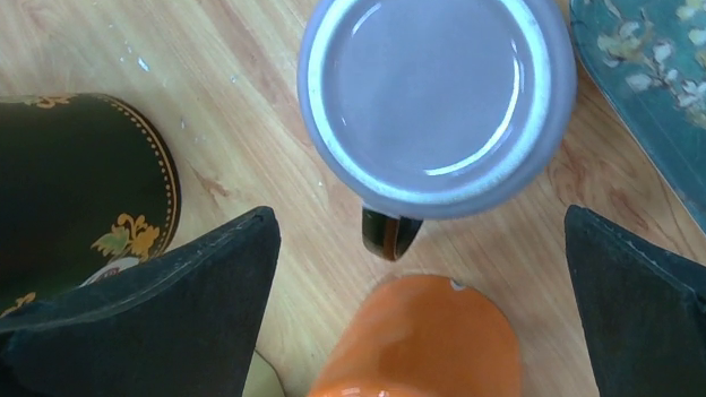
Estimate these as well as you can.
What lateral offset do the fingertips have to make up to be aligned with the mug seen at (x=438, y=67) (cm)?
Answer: 1.1 to the right
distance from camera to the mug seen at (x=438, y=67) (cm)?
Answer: 13.6
